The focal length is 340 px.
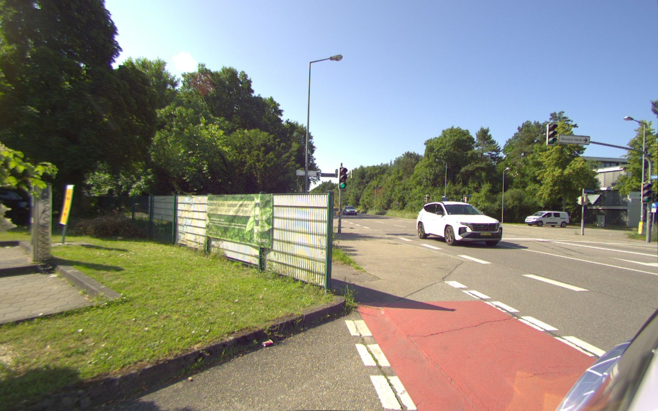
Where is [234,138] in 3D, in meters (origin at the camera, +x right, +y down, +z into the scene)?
(-4.27, -2.90, 16.15)

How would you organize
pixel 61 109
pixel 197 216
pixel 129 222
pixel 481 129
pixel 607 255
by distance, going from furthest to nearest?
1. pixel 481 129
2. pixel 61 109
3. pixel 129 222
4. pixel 607 255
5. pixel 197 216

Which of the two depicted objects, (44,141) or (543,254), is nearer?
(543,254)

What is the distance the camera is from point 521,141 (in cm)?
6032

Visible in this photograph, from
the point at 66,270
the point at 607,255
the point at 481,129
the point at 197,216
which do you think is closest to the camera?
the point at 66,270

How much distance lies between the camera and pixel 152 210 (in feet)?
39.9

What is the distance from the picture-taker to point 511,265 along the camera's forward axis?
822cm

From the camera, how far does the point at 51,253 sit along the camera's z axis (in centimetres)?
651

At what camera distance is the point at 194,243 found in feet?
30.1

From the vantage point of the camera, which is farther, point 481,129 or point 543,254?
point 481,129

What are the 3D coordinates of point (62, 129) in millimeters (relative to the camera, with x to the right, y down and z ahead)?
(-9800, -2588, 12709)

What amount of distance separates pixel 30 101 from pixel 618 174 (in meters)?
74.4

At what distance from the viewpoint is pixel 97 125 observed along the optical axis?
13.3 metres

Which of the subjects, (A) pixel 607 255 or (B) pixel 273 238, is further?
(A) pixel 607 255

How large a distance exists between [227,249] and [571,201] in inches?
2254

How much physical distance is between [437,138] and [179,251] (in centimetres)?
6088

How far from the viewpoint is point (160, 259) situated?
23.8 feet

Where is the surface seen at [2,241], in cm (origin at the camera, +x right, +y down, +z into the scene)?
(-822, 99, 869)

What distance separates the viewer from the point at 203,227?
886cm

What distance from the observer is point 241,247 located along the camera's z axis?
7332 mm

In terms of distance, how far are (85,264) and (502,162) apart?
69708 millimetres

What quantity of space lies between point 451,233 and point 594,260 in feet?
14.8

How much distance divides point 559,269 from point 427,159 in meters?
60.8
